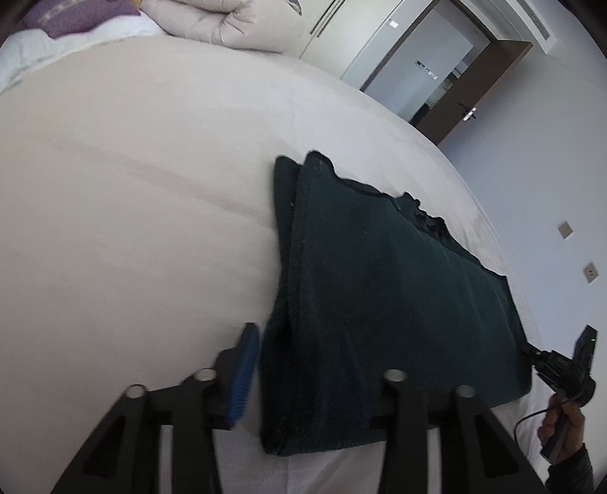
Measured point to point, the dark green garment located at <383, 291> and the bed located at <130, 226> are 18.3 centimetres apart.
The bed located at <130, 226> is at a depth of 12.9 centimetres.
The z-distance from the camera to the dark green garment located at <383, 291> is 17.7 centimetres.
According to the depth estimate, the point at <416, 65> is 264.6 centimetres from the camera.
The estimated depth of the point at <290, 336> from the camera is 12.8 centimetres.
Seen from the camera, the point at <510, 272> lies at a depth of 53.4 centimetres.
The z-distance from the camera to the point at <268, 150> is 25.6 centimetres.
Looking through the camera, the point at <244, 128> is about 26.6 centimetres away.
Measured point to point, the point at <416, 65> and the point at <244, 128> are 392.4 centimetres apart.
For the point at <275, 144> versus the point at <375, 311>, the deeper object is the point at <275, 144>.
